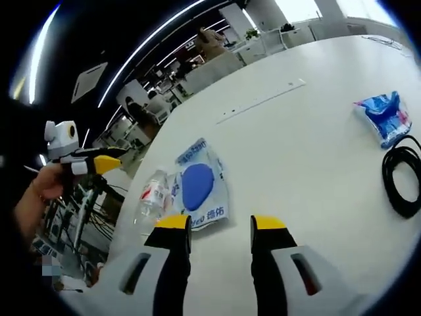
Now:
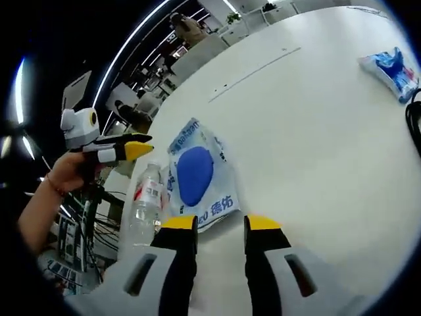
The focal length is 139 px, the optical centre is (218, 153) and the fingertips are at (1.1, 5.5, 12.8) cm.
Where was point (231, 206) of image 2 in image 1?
[222, 214]
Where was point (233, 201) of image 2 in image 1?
[224, 211]
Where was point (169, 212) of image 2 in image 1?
[171, 213]
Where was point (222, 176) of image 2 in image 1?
[219, 191]
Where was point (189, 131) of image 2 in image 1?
[197, 149]
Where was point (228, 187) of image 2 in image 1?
[222, 200]
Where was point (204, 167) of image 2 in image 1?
[205, 181]
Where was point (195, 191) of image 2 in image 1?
[195, 199]
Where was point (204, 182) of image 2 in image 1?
[204, 193]
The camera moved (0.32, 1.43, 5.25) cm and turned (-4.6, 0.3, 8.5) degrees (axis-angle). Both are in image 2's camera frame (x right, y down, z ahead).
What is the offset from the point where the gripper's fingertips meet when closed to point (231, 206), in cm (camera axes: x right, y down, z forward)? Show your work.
In image 1: (222, 214)
Lens distortion: small
Without the rotation = (222, 214) rotated by (4.6, -0.3, -8.5) degrees = (229, 200)
Shift in y = 200 - 206 = -6 px, too small to triangulate
Estimated depth ≈ 13.1 cm
Right of the camera ≈ 1.3 cm
Down from the camera ≈ 5.3 cm
From the fingertips = (right, down, depth) - fingertips = (1.3, 5.3, 13.1) - (1.1, 5.5, 12.8) = (0.2, -0.2, 0.3) cm
Is that point where the fingertips would close? yes
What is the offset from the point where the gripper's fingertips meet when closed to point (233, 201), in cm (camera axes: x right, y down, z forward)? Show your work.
In image 1: (224, 211)
Lens distortion: small
Without the rotation = (224, 211) rotated by (4.6, -0.3, -8.5) degrees = (231, 197)
Shift in y = 197 - 201 = -4 px, too small to triangulate
Estimated depth ≈ 13.4 cm
Right of the camera ≈ 1.6 cm
Down from the camera ≈ 4.8 cm
From the fingertips = (right, down, depth) - fingertips = (1.6, 4.8, 13.4) - (1.1, 5.5, 12.8) = (0.5, -0.7, 0.6) cm
Is that point where the fingertips would close? maybe
